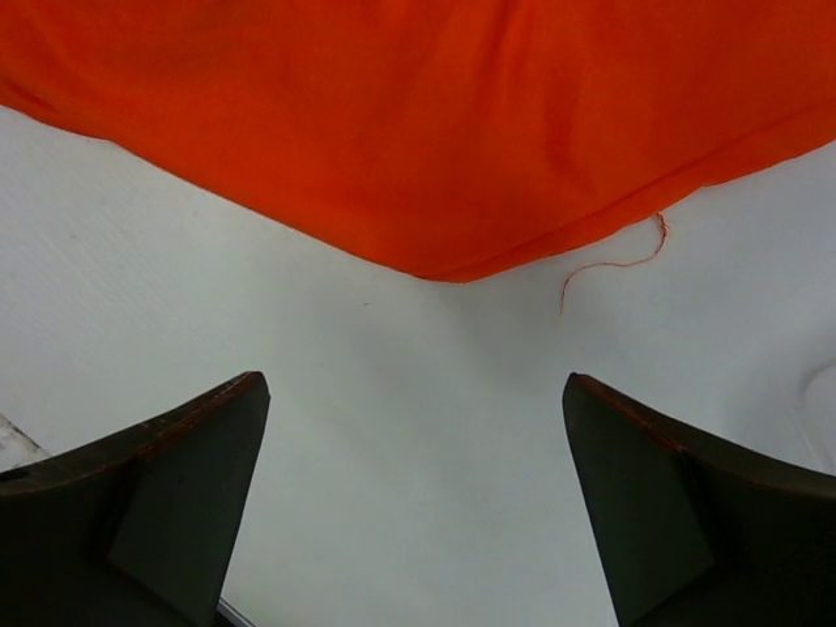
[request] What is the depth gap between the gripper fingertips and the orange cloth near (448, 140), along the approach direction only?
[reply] about 12.1 centimetres
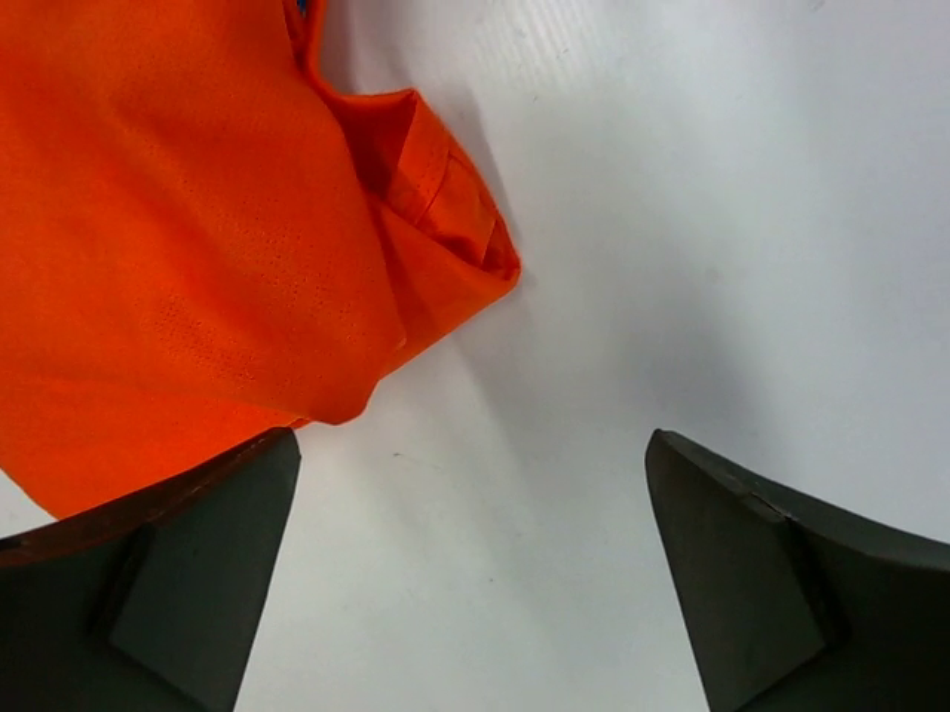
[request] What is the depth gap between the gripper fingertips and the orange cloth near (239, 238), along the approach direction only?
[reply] about 3.0 centimetres
